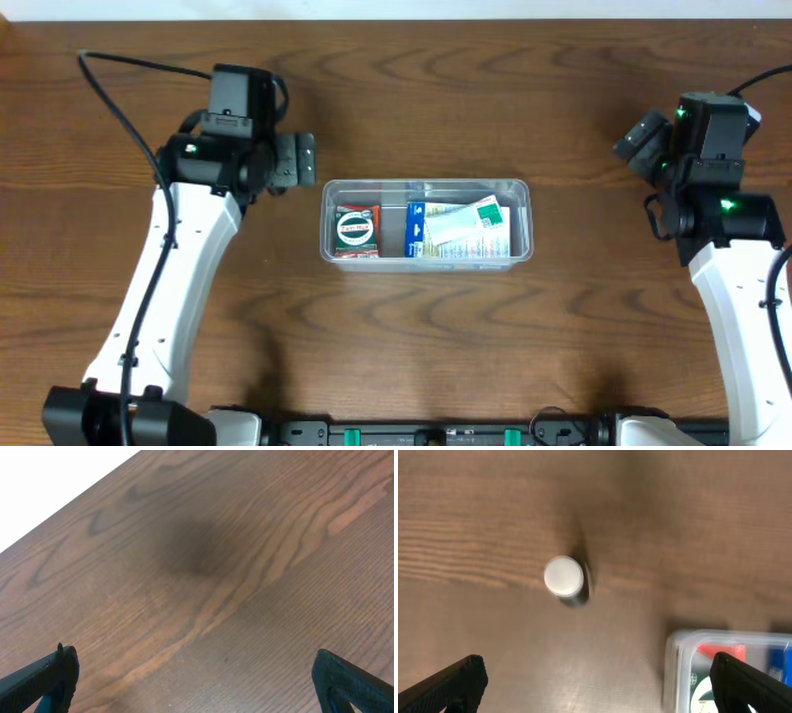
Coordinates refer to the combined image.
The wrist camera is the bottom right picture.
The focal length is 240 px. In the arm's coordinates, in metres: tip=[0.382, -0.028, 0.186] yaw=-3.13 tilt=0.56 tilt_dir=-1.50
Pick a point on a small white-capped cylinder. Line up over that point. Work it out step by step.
Small white-capped cylinder: pixel (566, 578)
Spot straight below the gripper: (597, 627)
Error right in the image ≈ -0.022 m
Error up in the image ≈ 0.045 m
Image right, in the arm's axes = (cos(yaw), sin(yaw)) = (cos(-3.13), sin(-3.13)) = (-1.000, -0.012)
Image up, in the arm's axes = (-sin(yaw), cos(yaw)) = (0.012, -1.000)
Move = error right × image right + error up × image up = -0.022 × (-1.000, -0.012) + 0.045 × (0.012, -1.000) = (0.023, -0.045) m
New position = tip + move = (0.382, -0.028) + (0.023, -0.045) = (0.405, -0.073) m
Length of the move = √(0.023² + (-0.045)²) = 0.051 m
Lined up before moving (within 0.02 m)? 0.051 ≥ 0.02, so no
